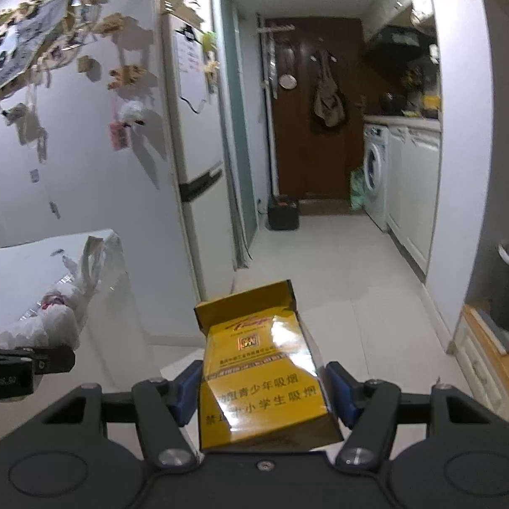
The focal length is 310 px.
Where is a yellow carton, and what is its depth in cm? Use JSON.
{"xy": [263, 395], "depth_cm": 10.7}
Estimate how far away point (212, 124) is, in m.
1.24
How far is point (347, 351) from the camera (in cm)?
126.5
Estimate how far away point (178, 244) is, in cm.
111.4
